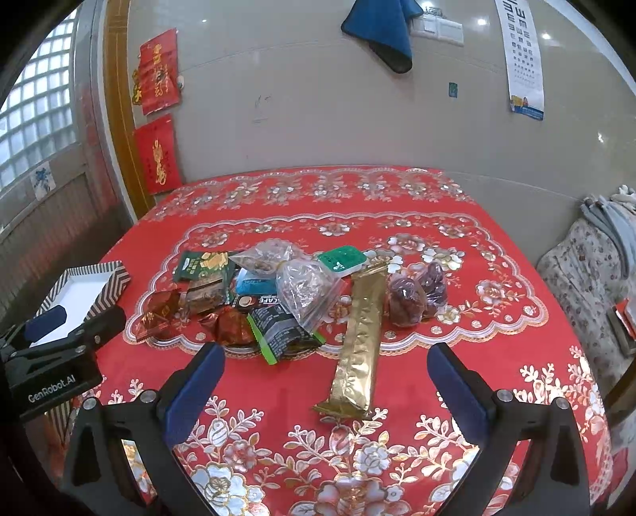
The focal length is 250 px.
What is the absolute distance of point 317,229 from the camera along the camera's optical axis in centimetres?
39.1

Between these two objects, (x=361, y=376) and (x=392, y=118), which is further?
(x=392, y=118)

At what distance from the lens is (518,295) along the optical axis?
9.95 inches

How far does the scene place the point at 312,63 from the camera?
1.549 ft

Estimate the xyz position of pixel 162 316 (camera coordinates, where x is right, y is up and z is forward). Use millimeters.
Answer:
(-180, -49, 227)

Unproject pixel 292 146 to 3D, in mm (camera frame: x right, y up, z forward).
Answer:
(-92, 365, 630)

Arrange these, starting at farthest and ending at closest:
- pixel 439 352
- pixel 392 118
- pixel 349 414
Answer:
pixel 392 118 > pixel 349 414 > pixel 439 352

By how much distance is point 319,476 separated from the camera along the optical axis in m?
0.135

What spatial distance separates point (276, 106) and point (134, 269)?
1.785 feet

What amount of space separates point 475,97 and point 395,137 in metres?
0.311

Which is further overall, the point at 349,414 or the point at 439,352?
the point at 349,414

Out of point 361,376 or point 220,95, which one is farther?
point 220,95

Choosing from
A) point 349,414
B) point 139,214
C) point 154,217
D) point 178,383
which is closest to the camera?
point 178,383

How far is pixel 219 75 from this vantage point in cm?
47.6

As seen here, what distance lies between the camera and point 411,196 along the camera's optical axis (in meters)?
0.483

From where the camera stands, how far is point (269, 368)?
212mm

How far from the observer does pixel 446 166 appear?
64.4cm

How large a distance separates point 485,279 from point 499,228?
0.184m

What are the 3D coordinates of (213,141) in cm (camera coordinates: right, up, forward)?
(-33.7, 40.0, 60.8)

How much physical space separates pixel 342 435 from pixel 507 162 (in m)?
0.912

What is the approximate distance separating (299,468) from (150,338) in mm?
221

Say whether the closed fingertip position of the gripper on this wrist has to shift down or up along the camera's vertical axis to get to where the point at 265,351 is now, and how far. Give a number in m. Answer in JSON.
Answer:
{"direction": "down", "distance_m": 0.030}

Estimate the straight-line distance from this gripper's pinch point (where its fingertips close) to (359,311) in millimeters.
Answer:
95

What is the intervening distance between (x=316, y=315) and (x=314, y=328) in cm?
1.4

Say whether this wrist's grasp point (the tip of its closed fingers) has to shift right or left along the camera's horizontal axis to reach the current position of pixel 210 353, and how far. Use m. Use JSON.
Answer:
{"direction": "left", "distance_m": 0.051}

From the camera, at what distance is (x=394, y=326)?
0.241m

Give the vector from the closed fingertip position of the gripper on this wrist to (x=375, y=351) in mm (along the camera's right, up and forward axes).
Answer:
(41, -28, 61)
